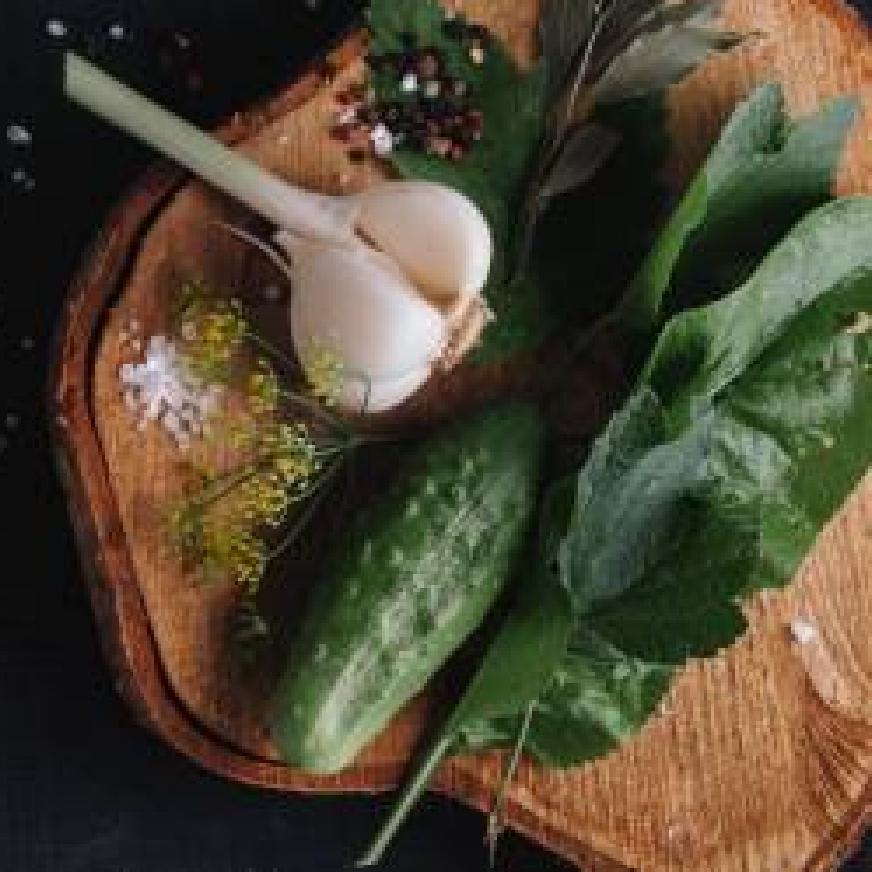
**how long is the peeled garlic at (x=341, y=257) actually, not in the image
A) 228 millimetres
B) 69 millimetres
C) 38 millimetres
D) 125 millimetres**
D) 125 millimetres

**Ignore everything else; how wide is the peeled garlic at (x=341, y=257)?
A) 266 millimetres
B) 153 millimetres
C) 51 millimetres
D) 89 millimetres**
C) 51 millimetres

